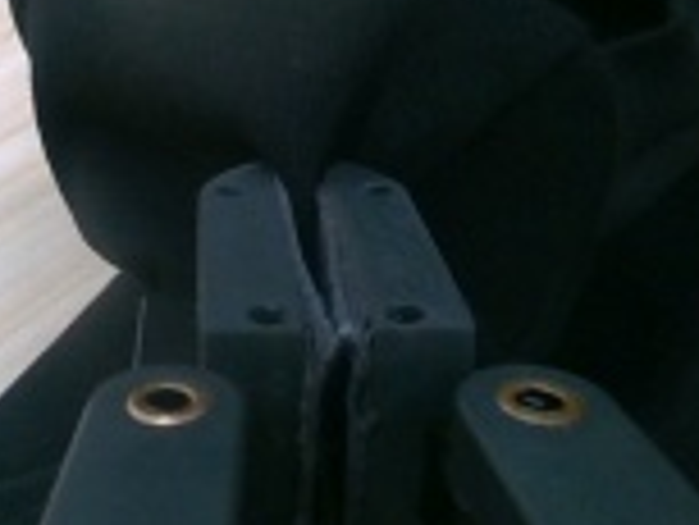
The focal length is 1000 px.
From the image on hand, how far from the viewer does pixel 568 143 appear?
160mm

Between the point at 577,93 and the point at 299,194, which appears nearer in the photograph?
the point at 299,194

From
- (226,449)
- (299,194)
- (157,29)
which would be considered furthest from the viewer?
(157,29)

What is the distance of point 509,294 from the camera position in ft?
0.539

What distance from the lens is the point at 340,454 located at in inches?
3.45

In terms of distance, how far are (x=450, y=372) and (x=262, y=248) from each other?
0.021 m

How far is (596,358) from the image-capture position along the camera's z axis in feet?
0.729

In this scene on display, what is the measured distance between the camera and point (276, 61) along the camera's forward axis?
0.137 m

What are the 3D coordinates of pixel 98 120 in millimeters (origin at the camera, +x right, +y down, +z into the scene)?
(-41, -23, 156)

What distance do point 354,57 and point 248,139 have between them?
21 mm

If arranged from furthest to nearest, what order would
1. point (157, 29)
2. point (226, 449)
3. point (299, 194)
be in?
point (157, 29)
point (299, 194)
point (226, 449)

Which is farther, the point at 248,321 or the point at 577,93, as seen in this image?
the point at 577,93

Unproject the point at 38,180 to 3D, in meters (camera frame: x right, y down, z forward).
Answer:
(-0.079, -0.021, 0.243)

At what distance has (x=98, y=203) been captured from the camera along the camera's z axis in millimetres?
163

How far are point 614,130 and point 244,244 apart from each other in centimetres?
8.8

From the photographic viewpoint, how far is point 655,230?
0.824 feet

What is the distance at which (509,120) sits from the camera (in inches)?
6.11

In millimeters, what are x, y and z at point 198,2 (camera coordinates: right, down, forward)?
(-23, -40, 148)

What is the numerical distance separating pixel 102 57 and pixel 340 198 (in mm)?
61

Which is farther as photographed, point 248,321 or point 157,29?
point 157,29

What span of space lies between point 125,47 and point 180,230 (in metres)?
0.030

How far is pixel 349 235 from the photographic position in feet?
0.319

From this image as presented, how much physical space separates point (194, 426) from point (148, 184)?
94mm
